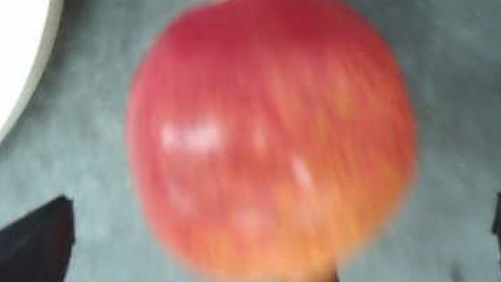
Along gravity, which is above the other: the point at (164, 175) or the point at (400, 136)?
the point at (164, 175)

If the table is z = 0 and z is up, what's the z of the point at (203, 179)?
7.6 centimeters

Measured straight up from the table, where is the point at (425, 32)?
0.0 centimeters

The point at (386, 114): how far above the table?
5.4 centimeters

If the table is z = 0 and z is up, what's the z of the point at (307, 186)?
7.0 centimeters

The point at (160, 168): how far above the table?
7.4 centimeters

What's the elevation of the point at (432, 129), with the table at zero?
0.0 centimeters

